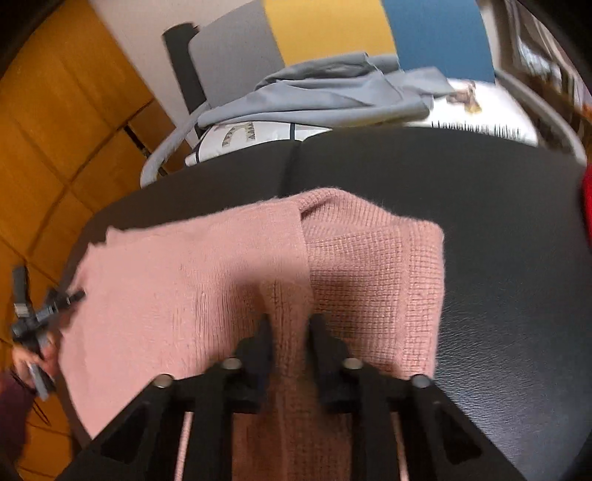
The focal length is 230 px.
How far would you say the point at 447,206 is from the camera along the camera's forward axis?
16.6cm

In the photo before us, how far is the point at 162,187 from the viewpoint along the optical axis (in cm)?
39.2

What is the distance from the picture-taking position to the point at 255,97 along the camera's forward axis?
576mm

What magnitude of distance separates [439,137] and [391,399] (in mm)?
286

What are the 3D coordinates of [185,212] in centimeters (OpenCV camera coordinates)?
(-14.9, -6.5, 30.0)

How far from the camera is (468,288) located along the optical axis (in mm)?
129

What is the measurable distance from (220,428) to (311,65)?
0.765m

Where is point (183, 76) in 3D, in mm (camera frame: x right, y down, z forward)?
(-489, -838, 720)

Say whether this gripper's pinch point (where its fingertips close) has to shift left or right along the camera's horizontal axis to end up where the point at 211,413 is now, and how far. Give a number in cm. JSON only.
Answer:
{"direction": "left", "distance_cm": 2.3}

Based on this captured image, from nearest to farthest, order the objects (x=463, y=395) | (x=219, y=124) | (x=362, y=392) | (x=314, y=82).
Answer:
(x=362, y=392)
(x=463, y=395)
(x=314, y=82)
(x=219, y=124)

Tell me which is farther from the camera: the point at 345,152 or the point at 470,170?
the point at 345,152

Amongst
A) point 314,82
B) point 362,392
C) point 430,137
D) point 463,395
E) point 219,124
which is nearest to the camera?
point 362,392

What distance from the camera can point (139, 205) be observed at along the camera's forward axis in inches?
15.79

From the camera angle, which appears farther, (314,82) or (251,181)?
(314,82)

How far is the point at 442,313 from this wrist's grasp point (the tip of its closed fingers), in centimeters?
10.4

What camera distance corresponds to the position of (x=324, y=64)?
1.559 feet

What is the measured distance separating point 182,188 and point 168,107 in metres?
1.192

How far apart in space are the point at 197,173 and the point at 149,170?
1.292ft

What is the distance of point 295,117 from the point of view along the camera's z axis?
50.7 centimetres

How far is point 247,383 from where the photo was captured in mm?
71

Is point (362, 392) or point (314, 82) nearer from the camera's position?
point (362, 392)

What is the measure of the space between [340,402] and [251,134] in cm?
63.4

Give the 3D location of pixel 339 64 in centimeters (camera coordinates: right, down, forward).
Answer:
(13.8, -53.7, 45.7)

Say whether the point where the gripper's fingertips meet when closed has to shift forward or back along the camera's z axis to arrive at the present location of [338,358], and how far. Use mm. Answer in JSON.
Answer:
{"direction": "back", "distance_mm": 49}

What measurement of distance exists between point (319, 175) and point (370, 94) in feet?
1.323

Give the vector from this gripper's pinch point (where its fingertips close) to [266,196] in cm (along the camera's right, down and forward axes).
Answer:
(-2.8, -10.6, 12.2)

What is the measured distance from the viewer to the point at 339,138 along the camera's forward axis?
26.8 cm
